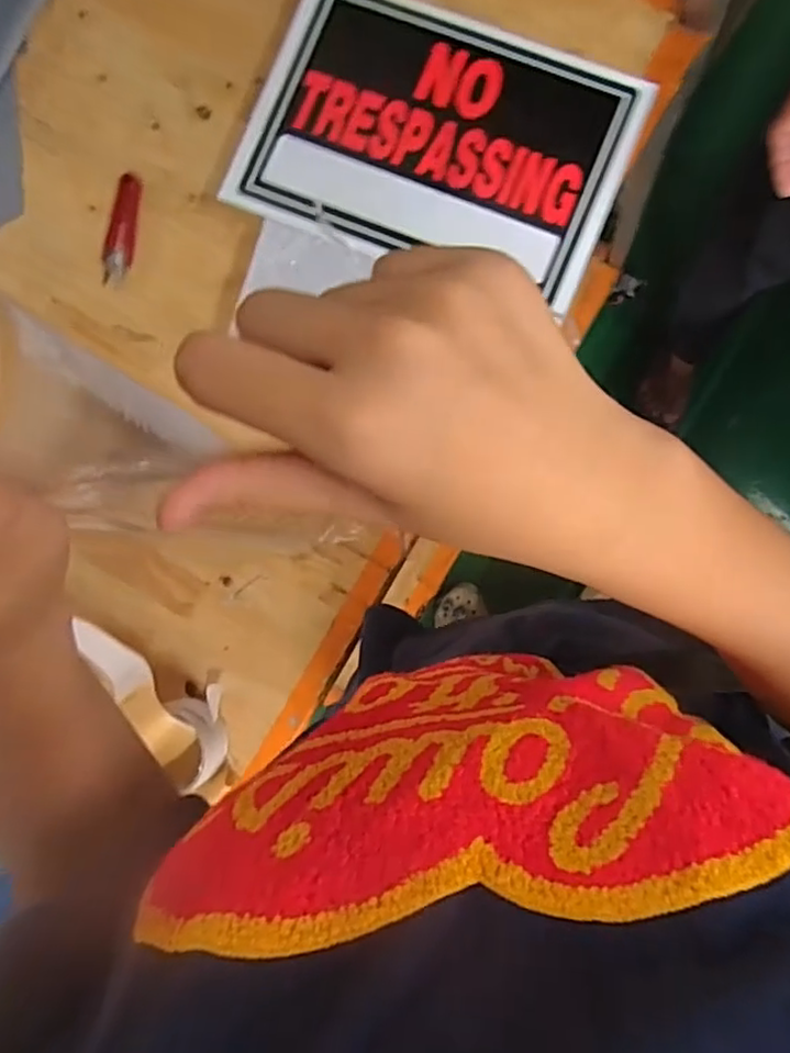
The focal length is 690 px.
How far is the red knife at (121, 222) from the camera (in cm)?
71.9
